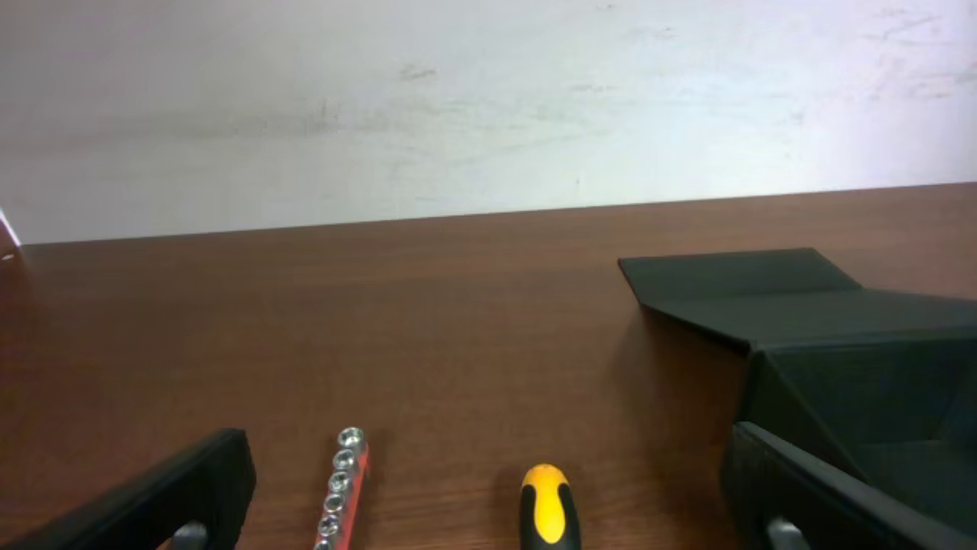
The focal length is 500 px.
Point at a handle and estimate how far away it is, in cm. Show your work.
Location: (547, 511)
Edges: (521, 508), (574, 506)
Apparent size = √((574 - 521)² + (508 - 506)²) = 53 px
Real size ≈ 2.6 cm
Depth = focal length · real size / apparent size = 500 · 2.6 / 53 = 24.5 cm
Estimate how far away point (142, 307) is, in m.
0.458
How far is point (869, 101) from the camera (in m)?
0.580
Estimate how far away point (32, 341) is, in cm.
41.7
